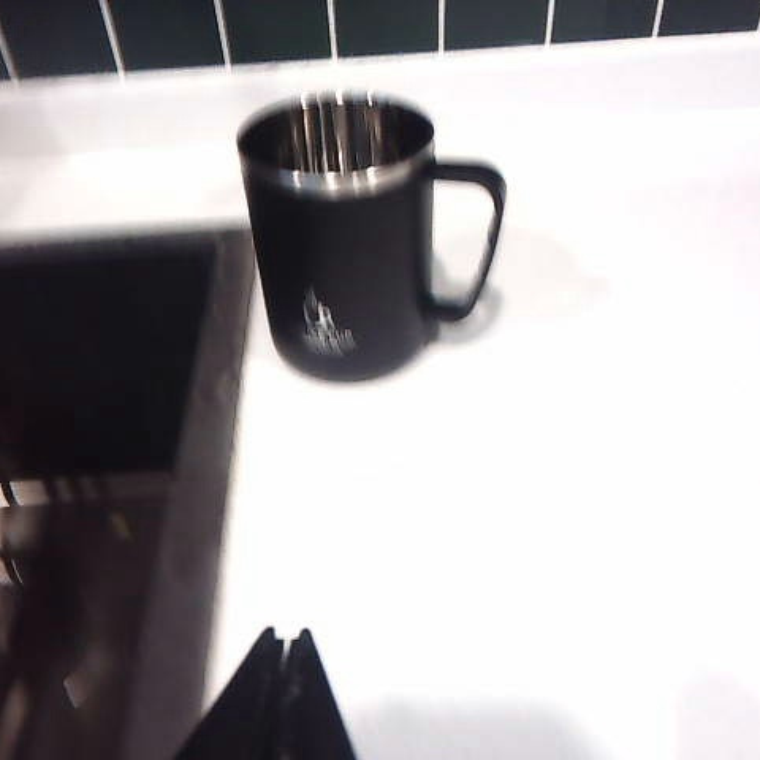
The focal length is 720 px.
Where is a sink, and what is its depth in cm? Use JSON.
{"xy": [38, 364], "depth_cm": 49.8}
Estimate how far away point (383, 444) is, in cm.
32.0
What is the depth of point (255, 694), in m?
0.083
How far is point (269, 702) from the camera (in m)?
0.083
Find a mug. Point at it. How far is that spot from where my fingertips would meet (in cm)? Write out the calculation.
Where the fingertips would meet: pixel (294, 658), depth ~ 9.6 cm
Mug: pixel (350, 238), depth ~ 29.2 cm
Ahead = object depth - fingertip depth = 29.2 - 9.6 = 19.6 cm
Right of the fingertips ~ 0.4 cm
Down from the fingertips ~ -9.4 cm
Total distance = sqrt(ahead**2 + right**2 + down**2) = sqrt(19.6**2 + 0.4**2 + (-9.4)**2) = 21.7 cm
